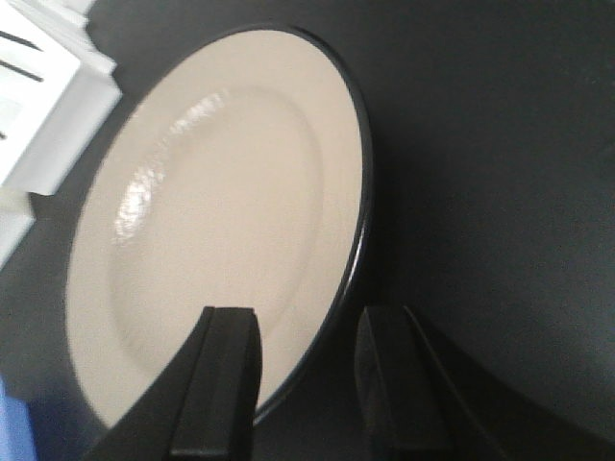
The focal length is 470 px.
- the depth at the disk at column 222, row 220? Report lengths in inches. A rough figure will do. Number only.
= 11
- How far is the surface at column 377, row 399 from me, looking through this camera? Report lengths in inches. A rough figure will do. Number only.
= 3
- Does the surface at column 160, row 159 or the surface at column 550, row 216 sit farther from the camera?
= surface at column 160, row 159
